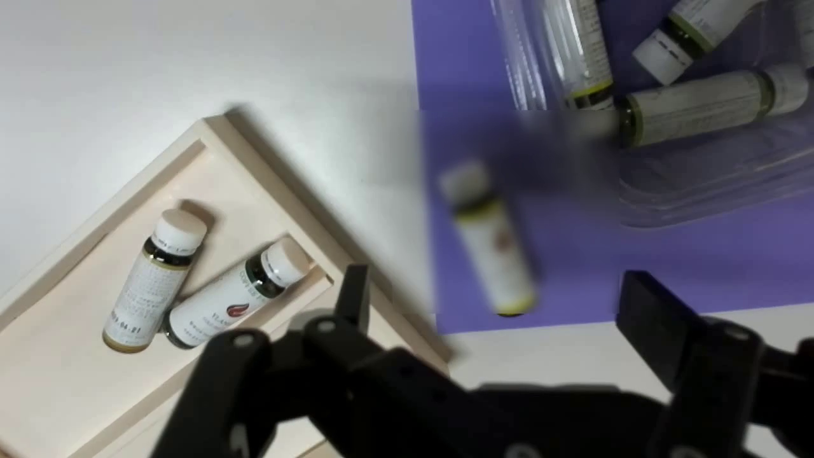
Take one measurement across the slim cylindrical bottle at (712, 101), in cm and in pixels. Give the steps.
Actual size: about 2.3 cm
Edges: (707, 78), (718, 129)
Size in the image = sqrt((718 - 707)^2 + (129 - 78)^2) = 52 px
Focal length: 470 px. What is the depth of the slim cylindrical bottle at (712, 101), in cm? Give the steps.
Depth = focal length * actual size / size in the image = 470 * 2.3 / 52 = 20.8 cm
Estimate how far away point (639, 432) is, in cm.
8.5
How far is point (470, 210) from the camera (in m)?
0.218
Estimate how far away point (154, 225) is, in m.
0.240
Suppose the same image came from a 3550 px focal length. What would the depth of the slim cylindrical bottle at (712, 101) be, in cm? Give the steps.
Depth = focal length * actual size / size in the image = 3550 * 2.3 / 52 = 157.0 cm
